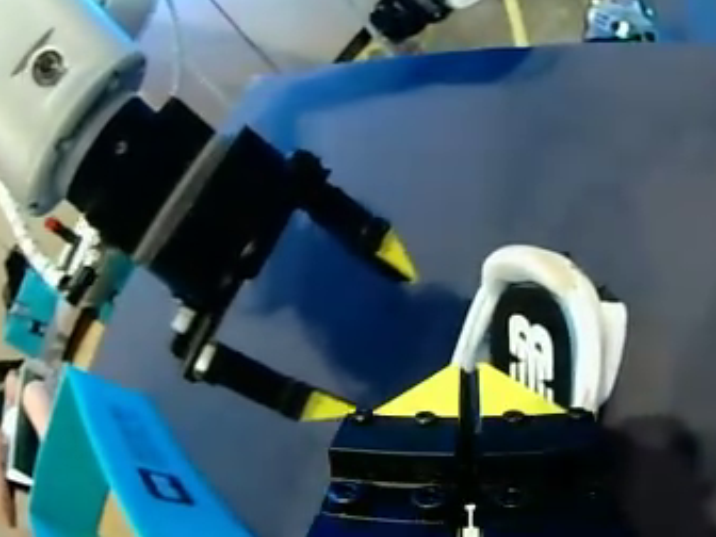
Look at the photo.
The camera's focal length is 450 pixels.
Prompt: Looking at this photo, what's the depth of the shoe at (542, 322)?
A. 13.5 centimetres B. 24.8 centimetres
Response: B

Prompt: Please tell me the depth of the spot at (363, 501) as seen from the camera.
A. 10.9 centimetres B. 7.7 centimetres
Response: B

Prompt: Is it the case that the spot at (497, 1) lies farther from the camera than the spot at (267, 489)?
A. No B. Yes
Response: B

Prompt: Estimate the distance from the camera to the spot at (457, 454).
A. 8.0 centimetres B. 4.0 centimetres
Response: A

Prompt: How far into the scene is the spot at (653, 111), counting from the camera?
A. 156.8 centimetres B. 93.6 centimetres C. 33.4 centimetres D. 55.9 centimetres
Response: C

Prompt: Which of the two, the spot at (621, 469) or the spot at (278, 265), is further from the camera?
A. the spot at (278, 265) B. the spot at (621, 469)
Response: A

